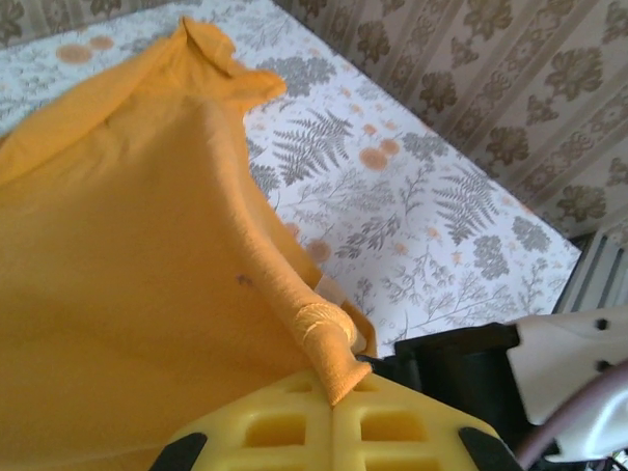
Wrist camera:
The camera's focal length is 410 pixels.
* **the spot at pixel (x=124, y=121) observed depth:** 45.8 cm.
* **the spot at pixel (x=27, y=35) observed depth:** 52.8 cm.
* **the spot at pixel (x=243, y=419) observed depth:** 7.0 cm.
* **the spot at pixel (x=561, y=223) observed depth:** 63.5 cm.
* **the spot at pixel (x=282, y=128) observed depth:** 54.6 cm.
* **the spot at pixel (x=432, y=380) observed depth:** 21.4 cm.
